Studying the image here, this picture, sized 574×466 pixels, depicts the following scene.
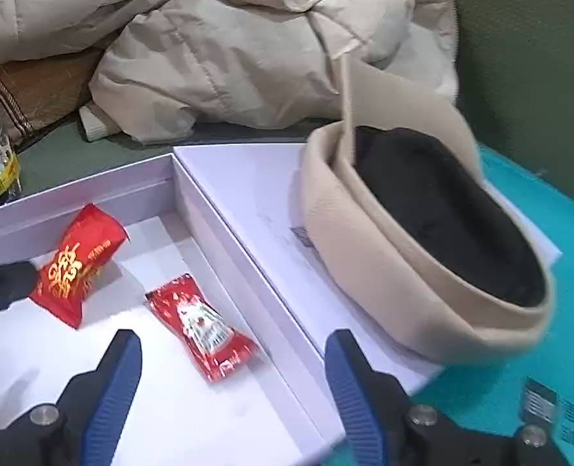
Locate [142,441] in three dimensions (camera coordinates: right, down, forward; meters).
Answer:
(-0.077, 0.117, 0.190)

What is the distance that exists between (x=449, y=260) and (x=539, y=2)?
39.6 cm

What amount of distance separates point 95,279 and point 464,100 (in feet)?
1.587

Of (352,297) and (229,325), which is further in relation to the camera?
(229,325)

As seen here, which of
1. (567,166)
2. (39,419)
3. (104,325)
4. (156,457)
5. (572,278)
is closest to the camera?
(39,419)

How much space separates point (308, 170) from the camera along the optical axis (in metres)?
0.244

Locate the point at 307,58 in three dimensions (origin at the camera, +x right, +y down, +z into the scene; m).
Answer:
(0.024, -0.172, 0.368)

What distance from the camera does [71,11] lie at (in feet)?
0.951

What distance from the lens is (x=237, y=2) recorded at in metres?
0.352

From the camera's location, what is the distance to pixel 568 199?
42.7 cm

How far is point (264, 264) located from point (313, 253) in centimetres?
3.3

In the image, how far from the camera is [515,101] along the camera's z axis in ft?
1.438

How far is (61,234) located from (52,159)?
13.4 cm

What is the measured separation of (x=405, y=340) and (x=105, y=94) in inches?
13.80

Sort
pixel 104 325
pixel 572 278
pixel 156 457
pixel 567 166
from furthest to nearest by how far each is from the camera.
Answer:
pixel 567 166 > pixel 572 278 > pixel 104 325 > pixel 156 457

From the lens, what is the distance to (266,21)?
1.167 ft

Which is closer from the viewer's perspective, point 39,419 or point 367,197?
point 39,419

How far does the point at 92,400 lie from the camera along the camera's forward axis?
0.260 ft

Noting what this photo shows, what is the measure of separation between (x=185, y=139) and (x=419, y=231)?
27.1 cm

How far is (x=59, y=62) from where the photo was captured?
14.07 inches

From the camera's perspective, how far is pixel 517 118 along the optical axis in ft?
1.470

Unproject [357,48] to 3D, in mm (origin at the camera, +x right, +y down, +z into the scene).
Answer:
(75, -183, 366)

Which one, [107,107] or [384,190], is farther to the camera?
[107,107]
